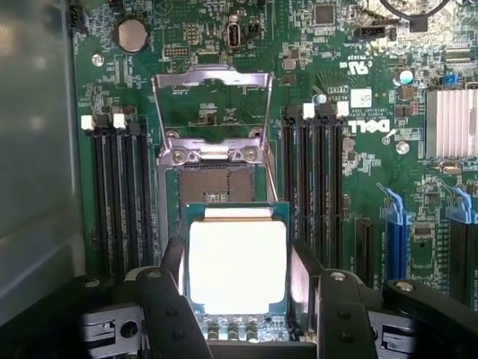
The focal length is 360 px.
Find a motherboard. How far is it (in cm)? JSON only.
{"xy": [290, 93], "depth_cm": 22.5}
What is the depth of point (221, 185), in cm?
22.6
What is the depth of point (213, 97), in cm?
22.8
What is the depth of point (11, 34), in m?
0.169
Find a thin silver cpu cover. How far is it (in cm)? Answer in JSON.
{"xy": [238, 257], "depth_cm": 13.8}
